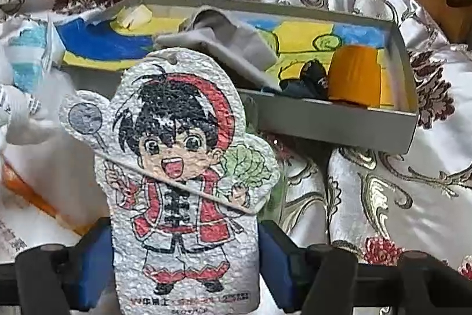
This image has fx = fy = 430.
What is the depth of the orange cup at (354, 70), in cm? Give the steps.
Real size: about 4.3 cm
Endpoints: (354, 44), (354, 105)
Apparent size = 105 - 44 = 61 px
Depth = focal length * real size / apparent size = 430 * 4.3 / 61 = 30.3 cm
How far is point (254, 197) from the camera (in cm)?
13.3
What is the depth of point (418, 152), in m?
0.338
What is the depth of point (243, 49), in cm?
35.7
